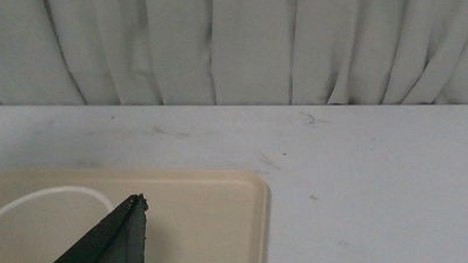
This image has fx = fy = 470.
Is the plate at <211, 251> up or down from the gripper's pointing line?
down
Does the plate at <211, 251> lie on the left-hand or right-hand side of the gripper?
left
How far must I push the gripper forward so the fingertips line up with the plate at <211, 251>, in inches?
8.5 in
